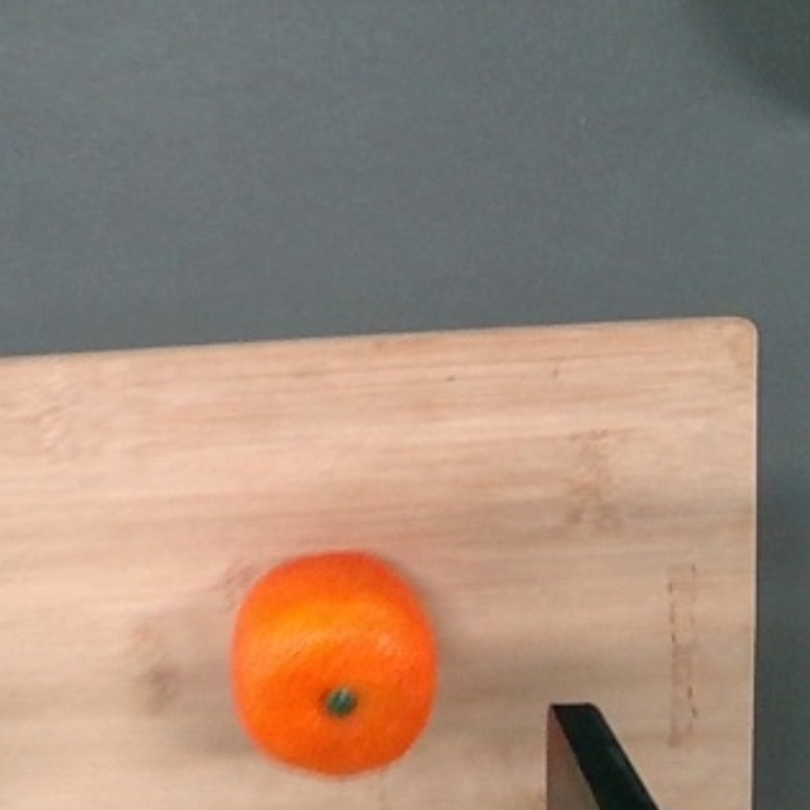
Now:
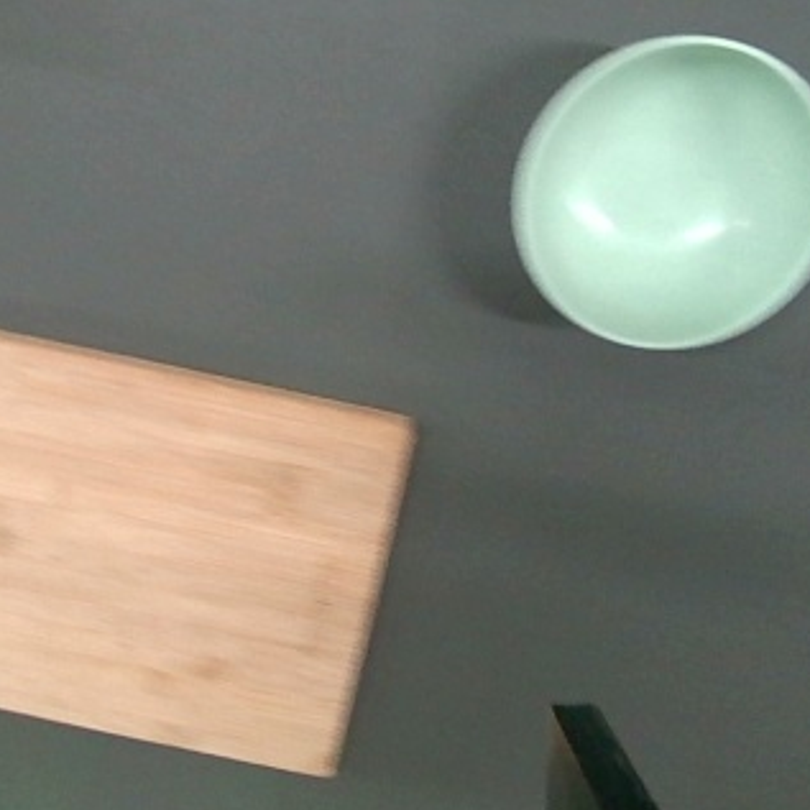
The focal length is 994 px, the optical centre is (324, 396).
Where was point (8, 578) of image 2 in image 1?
[182, 752]
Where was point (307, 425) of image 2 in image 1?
[601, 362]
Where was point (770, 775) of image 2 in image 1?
out of view
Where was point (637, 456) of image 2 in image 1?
out of view
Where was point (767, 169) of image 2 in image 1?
out of view
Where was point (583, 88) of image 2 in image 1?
out of view
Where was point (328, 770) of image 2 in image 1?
out of view
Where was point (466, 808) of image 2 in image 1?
out of view
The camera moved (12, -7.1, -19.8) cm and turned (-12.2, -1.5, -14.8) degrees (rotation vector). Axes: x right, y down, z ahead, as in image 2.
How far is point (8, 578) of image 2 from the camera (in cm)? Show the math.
In image 1: (182, 752)
Lens distortion: small
With the camera's turn undone = (182, 752) rotated by (12.2, 1.5, 14.8) degrees = (159, 487)
Parallax in x = 159 − 8 = 151 px
Pixels from centre = 159 − 324 = -165 px
Depth = (focal length × move right − pixels from centre × move ahead) / parallax = (994 × 12 − (-165) × (-19.8)) / 151 = (11928 − 3267) / 151 = 8661 / 151 = 57.4 cm
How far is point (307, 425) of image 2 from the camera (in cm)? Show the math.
In image 1: (601, 362)
Lens distortion: small
With the camera's turn undone = (601, 362) rotated by (12.2, 1.5, 14.8) degrees = (663, 225)
Parallax in x = 663 − 307 = 356 px
Pixels from centre = 663 − 324 = 339 px
Depth = (focal length × move right − pixels from centre × move ahead) / parallax = (994 × 12 − 339 × (-19.8)) / 356 = (11928 − (-6712.2)) / 356 = 18640.2 / 356 = 52.4 cm
